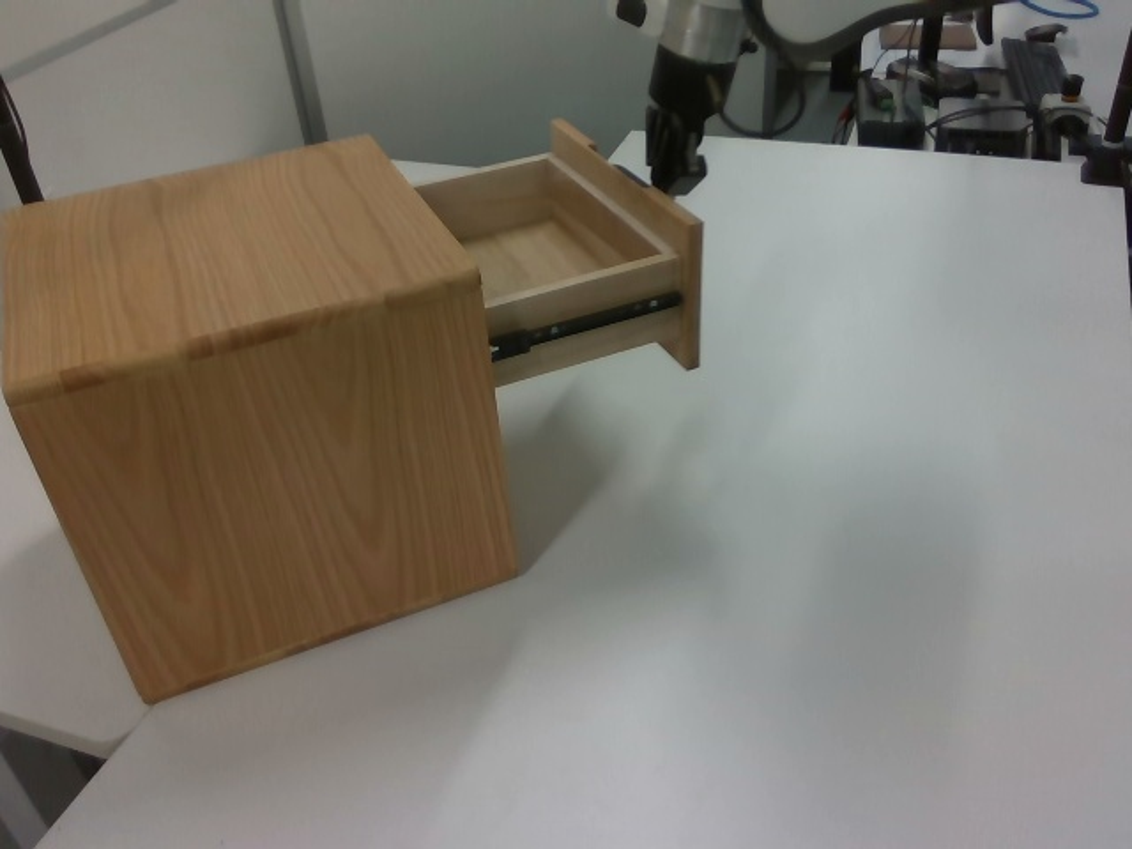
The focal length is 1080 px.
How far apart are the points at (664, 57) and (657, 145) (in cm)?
10.0
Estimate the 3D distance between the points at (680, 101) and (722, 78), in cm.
4.2
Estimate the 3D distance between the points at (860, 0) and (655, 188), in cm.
31.8
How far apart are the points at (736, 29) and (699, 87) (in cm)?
6.1
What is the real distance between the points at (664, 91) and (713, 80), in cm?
4.6
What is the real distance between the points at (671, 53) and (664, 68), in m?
0.016
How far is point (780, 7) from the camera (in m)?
0.813
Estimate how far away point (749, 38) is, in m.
0.954
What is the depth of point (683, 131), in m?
1.002
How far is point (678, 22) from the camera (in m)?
0.937
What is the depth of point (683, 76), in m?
0.969
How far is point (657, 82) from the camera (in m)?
0.993
